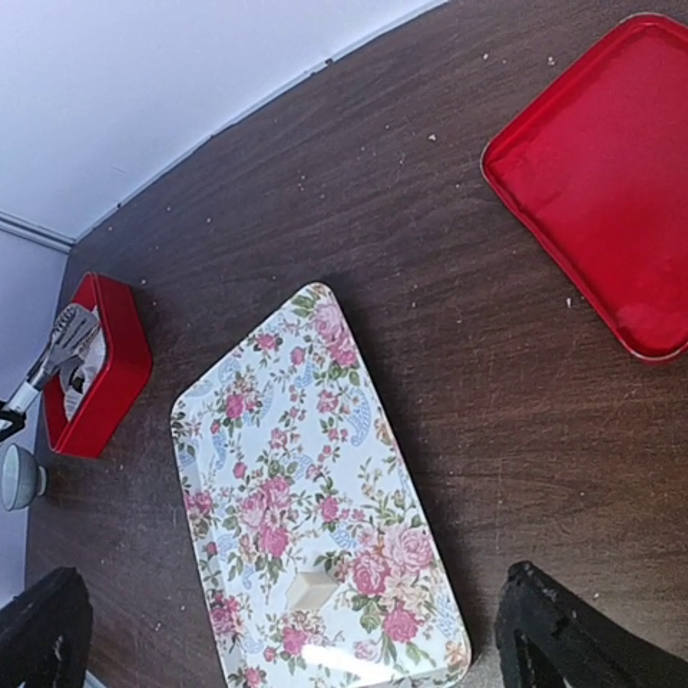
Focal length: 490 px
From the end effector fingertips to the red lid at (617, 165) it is 291 mm.
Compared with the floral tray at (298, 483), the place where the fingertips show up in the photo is lower.
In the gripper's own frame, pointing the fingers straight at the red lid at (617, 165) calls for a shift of 198 mm to the right and 91 mm up.
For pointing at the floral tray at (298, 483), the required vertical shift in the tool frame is down.
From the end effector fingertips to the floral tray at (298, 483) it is 258 mm.
